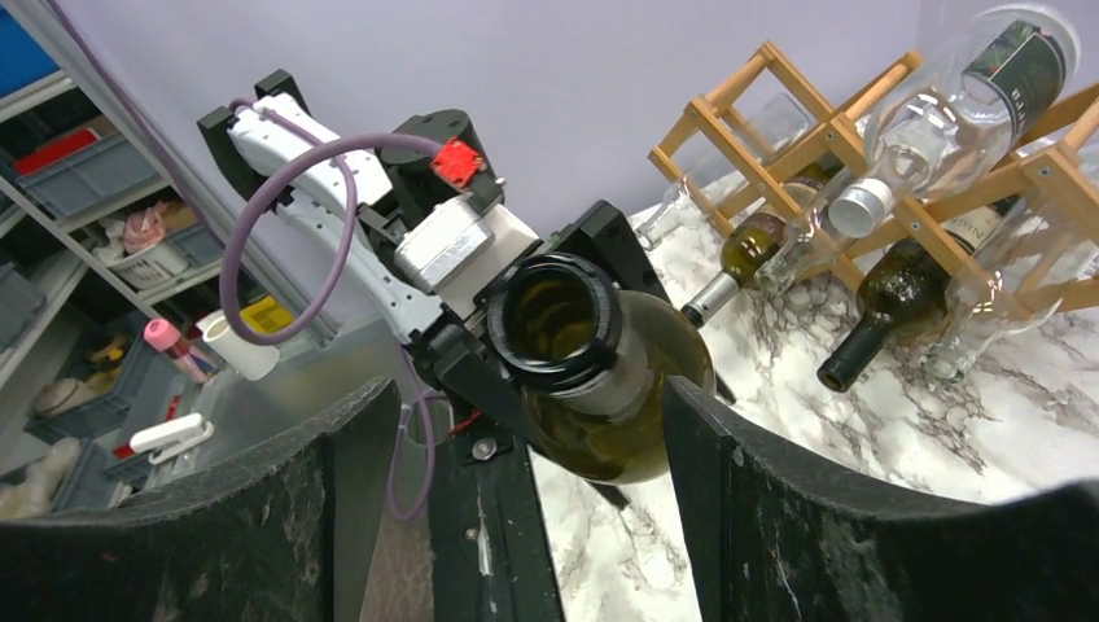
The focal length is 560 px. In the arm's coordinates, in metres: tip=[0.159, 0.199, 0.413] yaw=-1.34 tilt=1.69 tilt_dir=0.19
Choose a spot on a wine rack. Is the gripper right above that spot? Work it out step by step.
Wine rack: at (1047, 169)
Going straight down, the gripper lands: below the picture
Gap right in the picture ≈ 0.294 m
Gap up in the picture ≈ 0.238 m
Picture right, in the arm's axes = (cos(yaw), sin(yaw)) = (cos(-1.34), sin(-1.34)) = (0.229, -0.973)
Picture up, in the arm's axes = (-sin(yaw), cos(yaw)) = (0.973, 0.229)
Move = gap right × picture right + gap up × picture up = 0.294 × (0.229, -0.973) + 0.238 × (0.973, 0.229) = (0.299, -0.232) m
New position = tip + move = (0.159, 0.199) + (0.299, -0.232) = (0.458, -0.033) m
Distance to move = √(0.299² + (-0.232)²) = 0.378 m
Lined up (within 0.02 m)? 0.378 ≥ 0.02, so no
